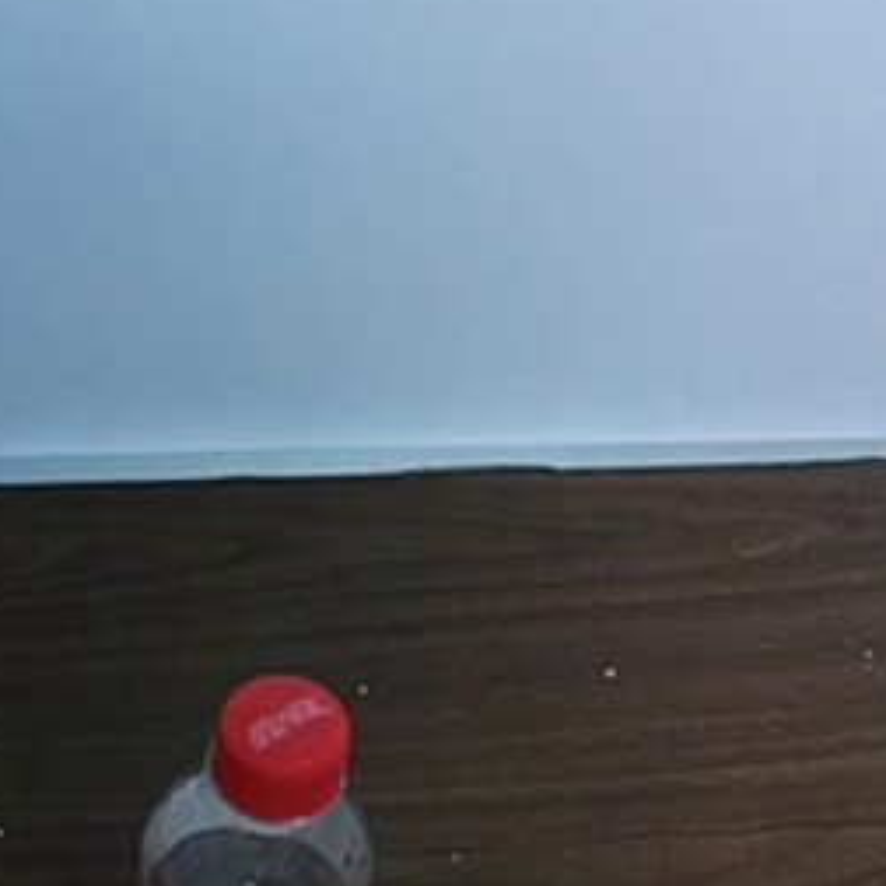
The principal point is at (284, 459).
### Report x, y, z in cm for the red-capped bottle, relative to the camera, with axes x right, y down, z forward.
-0.6, 9.2, 27.0

